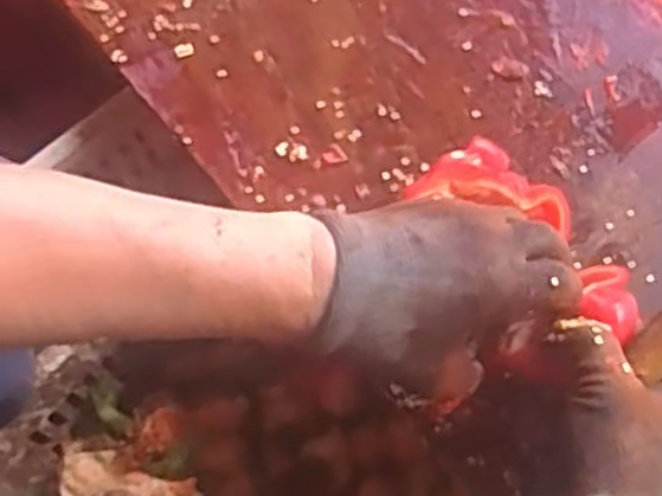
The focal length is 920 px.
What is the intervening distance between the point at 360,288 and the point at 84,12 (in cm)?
35.4

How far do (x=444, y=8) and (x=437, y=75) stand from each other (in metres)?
0.053

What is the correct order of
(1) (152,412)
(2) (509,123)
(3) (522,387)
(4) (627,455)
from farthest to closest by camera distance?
(1) (152,412), (2) (509,123), (3) (522,387), (4) (627,455)

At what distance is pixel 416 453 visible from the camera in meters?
0.664

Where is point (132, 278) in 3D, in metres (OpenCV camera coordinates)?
(-0.080, 0.012, 0.393)

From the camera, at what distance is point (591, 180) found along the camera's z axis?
0.552 m

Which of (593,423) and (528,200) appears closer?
(593,423)

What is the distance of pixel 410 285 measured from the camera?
16.28 inches

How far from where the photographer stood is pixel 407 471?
661 mm

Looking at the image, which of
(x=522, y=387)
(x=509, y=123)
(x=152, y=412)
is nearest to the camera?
(x=522, y=387)

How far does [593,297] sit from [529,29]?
0.225 meters

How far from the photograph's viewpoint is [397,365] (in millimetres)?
427

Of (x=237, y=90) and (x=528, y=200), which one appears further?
(x=237, y=90)

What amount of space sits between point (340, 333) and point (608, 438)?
0.424 feet

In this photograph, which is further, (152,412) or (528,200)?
(152,412)

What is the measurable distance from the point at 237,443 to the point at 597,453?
35.5cm

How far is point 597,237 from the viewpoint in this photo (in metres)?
0.533

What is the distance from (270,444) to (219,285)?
1.016 ft

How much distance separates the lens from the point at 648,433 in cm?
40.4

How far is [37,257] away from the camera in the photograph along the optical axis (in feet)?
1.250

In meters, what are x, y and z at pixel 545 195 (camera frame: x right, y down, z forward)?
(0.121, -0.029, 0.504)

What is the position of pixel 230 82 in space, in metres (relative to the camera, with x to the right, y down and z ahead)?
(-0.064, -0.109, 0.618)

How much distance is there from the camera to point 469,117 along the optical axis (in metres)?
0.580
